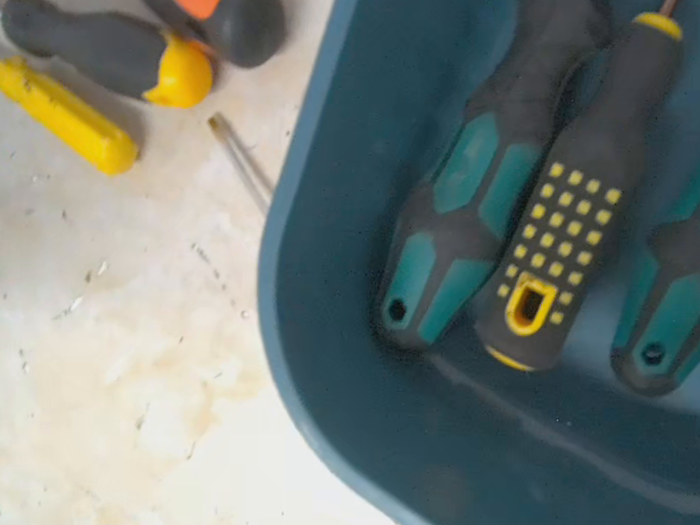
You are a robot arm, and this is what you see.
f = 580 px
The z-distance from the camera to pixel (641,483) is 163 mm.
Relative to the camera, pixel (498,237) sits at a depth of 157 mm.
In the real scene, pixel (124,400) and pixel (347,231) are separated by 151 mm, point to point.
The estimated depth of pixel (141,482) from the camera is 261 mm.
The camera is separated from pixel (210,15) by 192 mm.
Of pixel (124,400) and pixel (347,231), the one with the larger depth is pixel (124,400).
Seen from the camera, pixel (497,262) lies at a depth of 162 mm.
